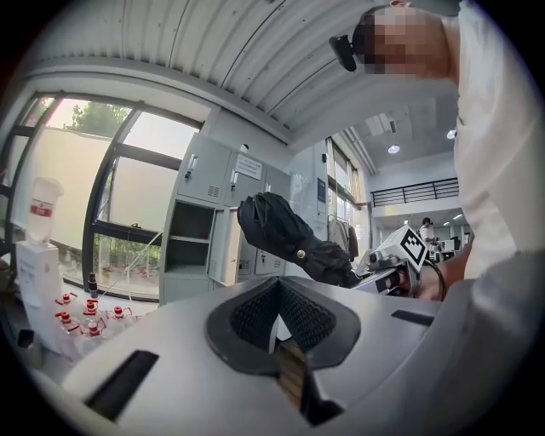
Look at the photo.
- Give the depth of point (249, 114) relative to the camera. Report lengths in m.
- approx. 1.397 m
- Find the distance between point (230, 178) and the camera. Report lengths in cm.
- approx. 86.3 cm
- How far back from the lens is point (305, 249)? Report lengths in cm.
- approx. 20.2 cm
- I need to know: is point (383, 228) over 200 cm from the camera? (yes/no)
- yes
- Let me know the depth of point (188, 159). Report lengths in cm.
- approx. 69.5 cm
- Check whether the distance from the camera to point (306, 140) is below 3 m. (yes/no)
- yes
